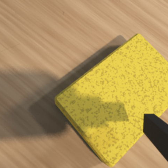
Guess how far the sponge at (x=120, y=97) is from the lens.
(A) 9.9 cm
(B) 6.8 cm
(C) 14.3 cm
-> C
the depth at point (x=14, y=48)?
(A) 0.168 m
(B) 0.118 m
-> A
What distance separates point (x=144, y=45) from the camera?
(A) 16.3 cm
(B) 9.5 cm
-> A
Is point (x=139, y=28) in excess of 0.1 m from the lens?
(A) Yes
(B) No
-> A
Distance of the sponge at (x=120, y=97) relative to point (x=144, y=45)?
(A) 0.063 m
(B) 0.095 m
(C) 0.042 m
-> A
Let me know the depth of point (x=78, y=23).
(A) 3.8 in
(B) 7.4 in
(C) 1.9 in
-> B
